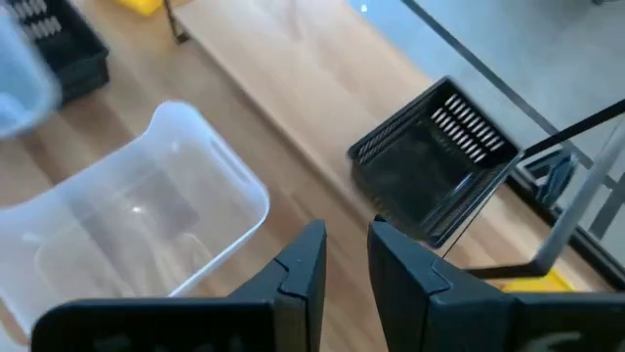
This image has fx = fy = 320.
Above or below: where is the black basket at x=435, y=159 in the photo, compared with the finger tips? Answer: Above.
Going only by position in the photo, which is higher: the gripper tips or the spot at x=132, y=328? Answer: The gripper tips.
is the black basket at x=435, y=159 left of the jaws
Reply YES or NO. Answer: NO.
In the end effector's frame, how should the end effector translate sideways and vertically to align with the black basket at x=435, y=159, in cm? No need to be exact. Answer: Right by 12 cm; down by 5 cm.
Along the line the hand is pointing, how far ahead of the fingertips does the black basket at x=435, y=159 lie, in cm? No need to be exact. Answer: 25 cm.
